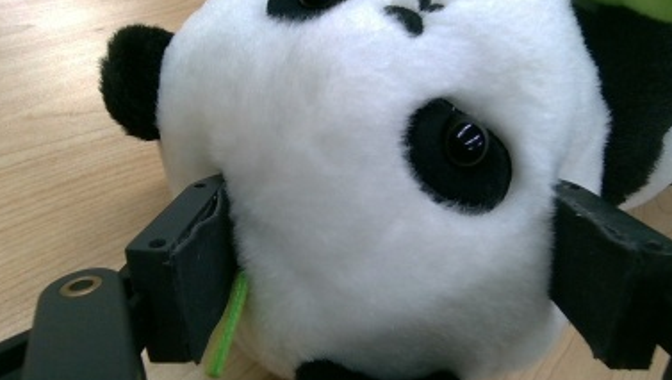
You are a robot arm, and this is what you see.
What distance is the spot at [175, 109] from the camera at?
~9.0 centimeters
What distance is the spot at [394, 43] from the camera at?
~6.6 centimeters
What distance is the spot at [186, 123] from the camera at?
~8.8 centimeters
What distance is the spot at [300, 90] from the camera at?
~6.8 centimeters
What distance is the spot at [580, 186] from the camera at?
~7.7 centimeters
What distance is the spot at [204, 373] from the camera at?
~12.2 centimeters
